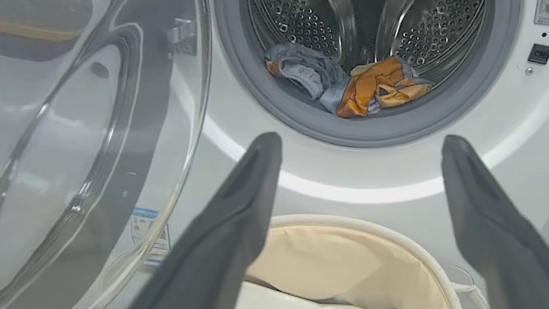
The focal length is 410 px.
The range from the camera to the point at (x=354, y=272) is fifty-seven centimetres.
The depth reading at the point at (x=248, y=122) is fifty-two centimetres.
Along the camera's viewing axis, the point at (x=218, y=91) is fifty-one centimetres out.
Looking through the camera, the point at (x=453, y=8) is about sixty-six centimetres away.
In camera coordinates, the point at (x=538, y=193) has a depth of forty-six centimetres.
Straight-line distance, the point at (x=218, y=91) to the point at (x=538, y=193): forty-two centimetres.
